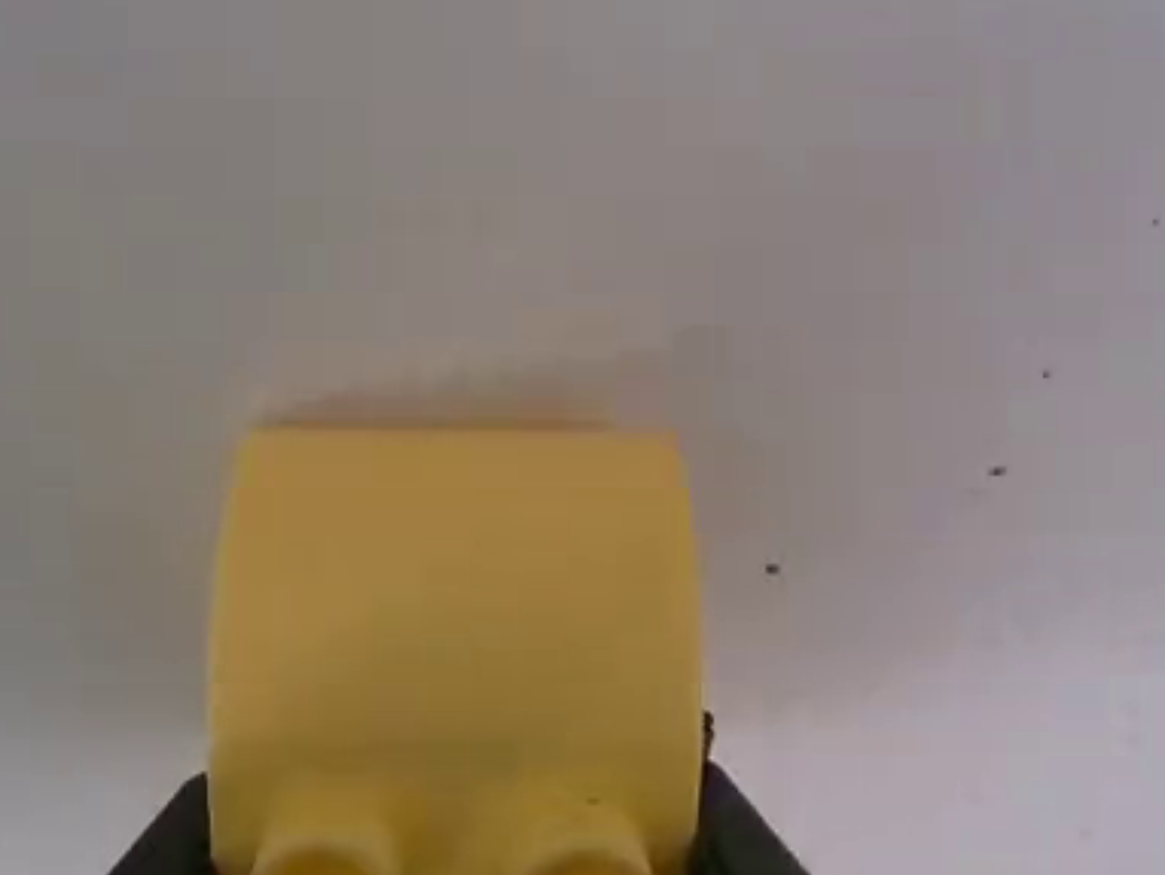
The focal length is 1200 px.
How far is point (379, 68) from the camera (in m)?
0.076
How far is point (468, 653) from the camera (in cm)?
7.9
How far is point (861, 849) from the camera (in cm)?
14.0
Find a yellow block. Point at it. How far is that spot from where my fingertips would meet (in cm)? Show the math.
Where the fingertips would meet: at (453, 833), depth ≈ 9.5 cm
Yellow block: at (458, 617), depth ≈ 8.0 cm
Ahead = object depth − fingertip depth = 8.0 − 9.5 = -1.5 cm
Right of the fingertips ≈ 0.0 cm
Down from the fingertips ≈ -2.0 cm
Straight-line distance = √(ahead² + right² + down²) = √((-1.5)² + 0.0² + (-2.0)²) = 2.5 cm
